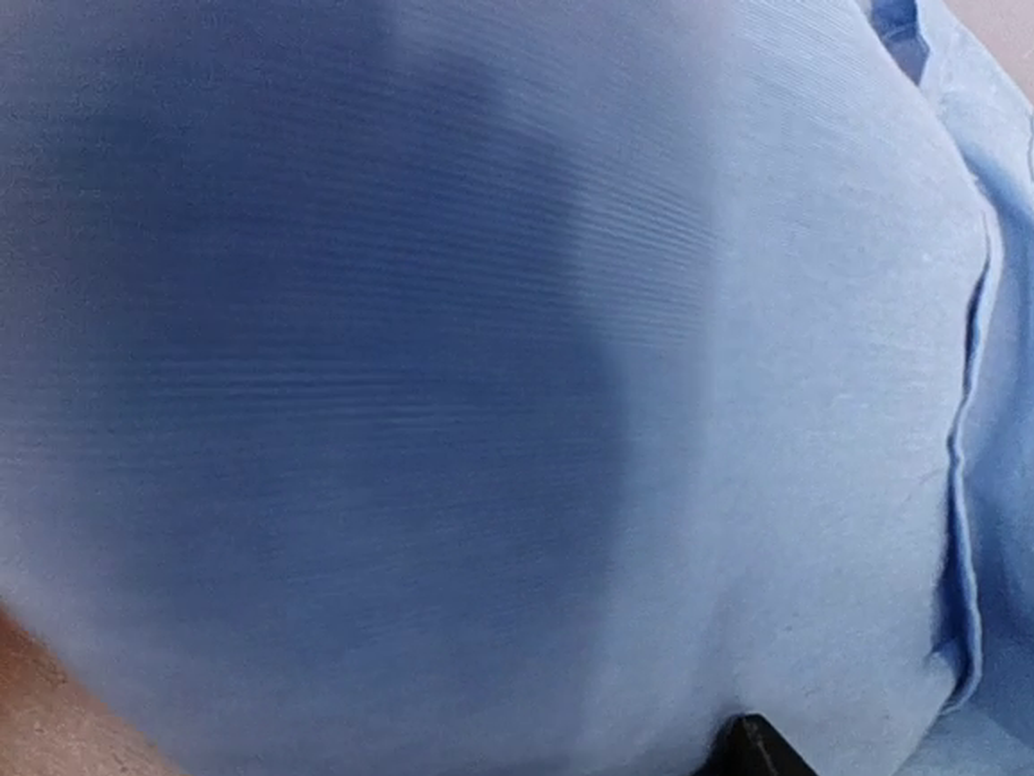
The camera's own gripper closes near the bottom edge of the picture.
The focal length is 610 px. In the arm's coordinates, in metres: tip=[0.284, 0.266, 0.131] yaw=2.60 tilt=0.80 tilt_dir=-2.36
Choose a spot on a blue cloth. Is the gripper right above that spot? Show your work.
Blue cloth: at (615, 506)
Where the gripper would land: (592, 752)
Offset right in the image ≈ -0.002 m
Offset up in the image ≈ 0.037 m
Image right, in the arm's axes = (cos(yaw), sin(yaw)) = (cos(2.60), sin(2.60)) = (-0.857, 0.516)
Image up, in the arm's axes = (-sin(yaw), cos(yaw)) = (-0.516, -0.857)
Move = offset right * image right + offset up * image up = -0.002 * (-0.857, 0.516) + 0.037 * (-0.516, -0.857) = (-0.017, -0.033) m
Goal = tip + move = (0.284, 0.266) + (-0.017, -0.033) = (0.267, 0.233) m
Length of the move = sqrt((-0.017)^2 + (-0.033)^2) = 0.037 m
Lined up (within 0.02 m)? 0.037 >= 0.02, so no
